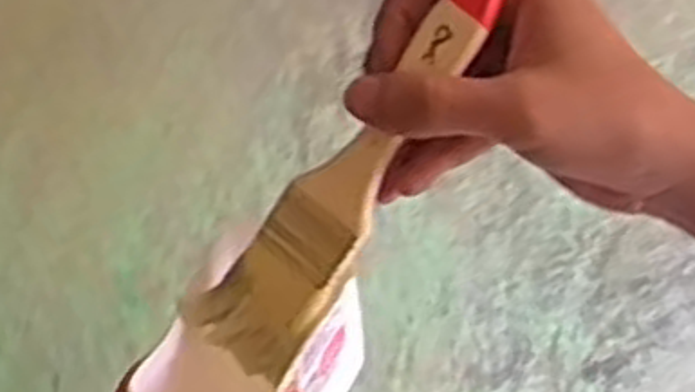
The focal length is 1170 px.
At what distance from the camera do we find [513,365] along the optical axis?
824 millimetres

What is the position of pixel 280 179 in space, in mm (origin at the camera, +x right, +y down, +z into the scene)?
(-36, -9, 630)

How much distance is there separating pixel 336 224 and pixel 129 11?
18.7 cm

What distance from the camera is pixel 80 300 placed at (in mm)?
645

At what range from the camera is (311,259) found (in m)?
0.42

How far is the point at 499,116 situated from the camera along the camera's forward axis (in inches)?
15.13

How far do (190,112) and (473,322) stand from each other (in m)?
0.28

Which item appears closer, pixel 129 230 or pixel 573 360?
pixel 129 230

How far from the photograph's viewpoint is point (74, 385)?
690 millimetres

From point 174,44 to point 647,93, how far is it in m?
0.25

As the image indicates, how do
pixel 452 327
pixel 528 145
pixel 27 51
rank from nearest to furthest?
pixel 528 145 → pixel 27 51 → pixel 452 327

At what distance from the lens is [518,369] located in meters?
0.83

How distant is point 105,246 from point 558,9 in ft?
1.05

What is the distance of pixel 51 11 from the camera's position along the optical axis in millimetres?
529

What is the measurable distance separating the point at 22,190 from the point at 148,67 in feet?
0.30

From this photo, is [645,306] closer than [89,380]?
No

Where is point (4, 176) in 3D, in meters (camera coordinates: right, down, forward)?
(-0.169, -0.010, 0.577)

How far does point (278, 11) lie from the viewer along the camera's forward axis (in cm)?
56.5

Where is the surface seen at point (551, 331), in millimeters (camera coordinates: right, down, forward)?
(141, 94, 811)

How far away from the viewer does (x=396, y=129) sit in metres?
0.40

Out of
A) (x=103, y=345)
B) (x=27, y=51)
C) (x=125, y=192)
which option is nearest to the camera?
(x=27, y=51)

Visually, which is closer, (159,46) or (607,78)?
(607,78)

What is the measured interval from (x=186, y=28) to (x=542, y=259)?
0.31m
